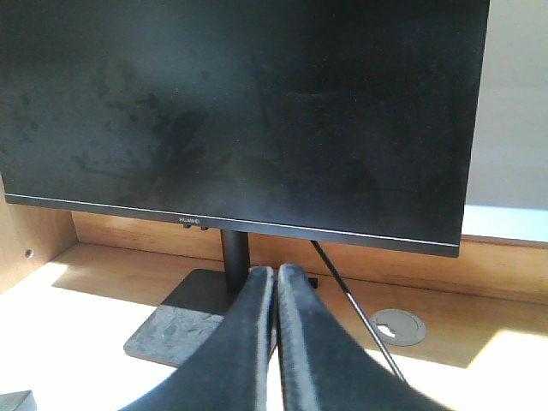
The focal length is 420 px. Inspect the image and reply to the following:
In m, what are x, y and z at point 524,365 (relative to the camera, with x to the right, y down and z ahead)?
(0.275, 0.192, 0.471)

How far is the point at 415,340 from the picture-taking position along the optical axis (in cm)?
51.2

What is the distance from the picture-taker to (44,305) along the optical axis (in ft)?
2.009

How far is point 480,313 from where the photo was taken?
1.809ft

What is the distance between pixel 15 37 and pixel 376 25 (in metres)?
0.382

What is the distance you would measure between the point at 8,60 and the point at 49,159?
0.383 feet

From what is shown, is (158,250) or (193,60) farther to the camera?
(158,250)

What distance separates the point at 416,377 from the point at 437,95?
305mm

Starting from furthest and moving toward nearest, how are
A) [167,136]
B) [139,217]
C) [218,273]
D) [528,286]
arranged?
[218,273]
[528,286]
[139,217]
[167,136]

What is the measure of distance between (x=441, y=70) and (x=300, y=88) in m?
0.117

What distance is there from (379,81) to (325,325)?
1.011 ft

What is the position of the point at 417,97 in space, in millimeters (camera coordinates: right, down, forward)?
(117, -78, 350)

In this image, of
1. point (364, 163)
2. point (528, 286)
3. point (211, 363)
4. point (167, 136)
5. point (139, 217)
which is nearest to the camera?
point (211, 363)

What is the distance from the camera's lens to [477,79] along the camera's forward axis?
0.334m

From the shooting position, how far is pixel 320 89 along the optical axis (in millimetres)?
373

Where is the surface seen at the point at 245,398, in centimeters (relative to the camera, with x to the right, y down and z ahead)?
(-0.4, 2.9, 5.9)

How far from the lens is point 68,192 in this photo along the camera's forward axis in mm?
512

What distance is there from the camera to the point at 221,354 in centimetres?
7.2

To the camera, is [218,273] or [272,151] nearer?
[272,151]

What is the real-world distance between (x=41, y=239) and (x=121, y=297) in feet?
0.654

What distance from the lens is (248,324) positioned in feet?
0.273

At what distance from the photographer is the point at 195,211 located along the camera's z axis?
460mm
